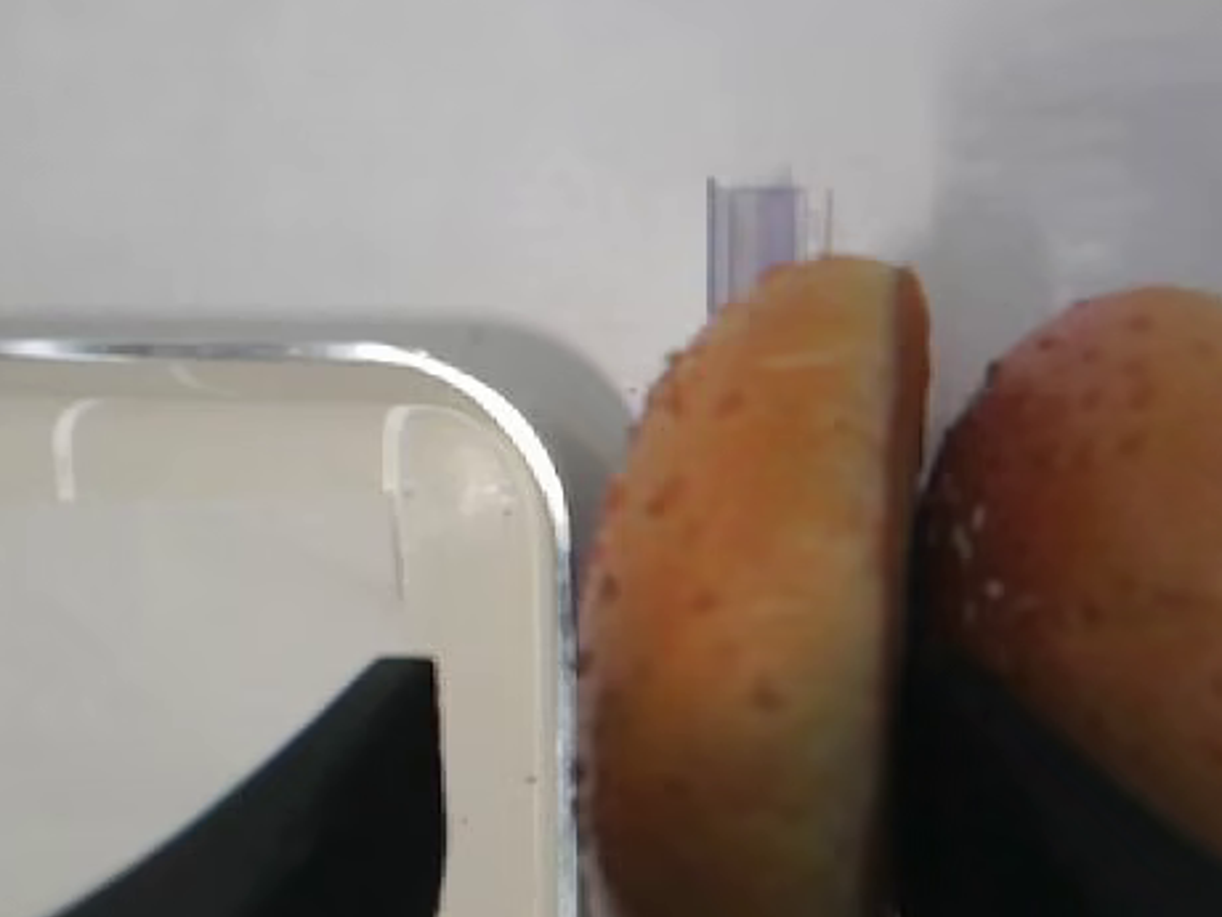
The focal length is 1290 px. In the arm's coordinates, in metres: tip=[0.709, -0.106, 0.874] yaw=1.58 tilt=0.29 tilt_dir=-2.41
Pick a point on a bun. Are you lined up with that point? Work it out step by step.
Bun: at (745, 596)
Going straight down, the gripper lands at: (667, 741)
Offset right in the picture ≈ 0.010 m
Offset up in the picture ≈ 0.020 m
Picture right, in the arm's axes = (cos(yaw), sin(yaw)) = (cos(1.58), sin(1.58)) = (-0.009, 1.000)
Picture up, in the arm's axes = (-sin(yaw), cos(yaw)) = (-1.000, -0.009)
Move = offset right × picture right + offset up × picture up = 0.010 × (-0.009, 1.000) + 0.020 × (-1.000, -0.009) = (-0.020, 0.010) m
New position = tip + move = (0.709, -0.106) + (-0.020, 0.010) = (0.689, -0.096) m
Distance to move = √((-0.020)² + 0.010²) = 0.022 m
Lined up (within 0.02 m)? 0.022 ≥ 0.02, so no
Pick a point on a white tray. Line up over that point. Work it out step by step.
White tray: at (70, 535)
Going straight down, the gripper lands at: (667, 741)
Offset right in the picture ≈ -0.118 m
Offset up in the picture ≈ -0.002 m
Picture right, in the arm's axes = (cos(yaw), sin(yaw)) = (cos(1.58), sin(1.58)) = (-0.009, 1.000)
Picture up, in the arm's axes = (-sin(yaw), cos(yaw)) = (-1.000, -0.009)
Move = offset right × picture right + offset up × picture up = -0.118 × (-0.009, 1.000) + (-0.002) × (-1.000, -0.009) = (0.003, -0.118) m
New position = tip + move = (0.709, -0.106) + (0.003, -0.118) = (0.712, -0.224) m
Distance to move = √(0.003² + (-0.118)²) = 0.118 m
Lined up already (within 0.02 m)? 0.118 ≥ 0.02, so no
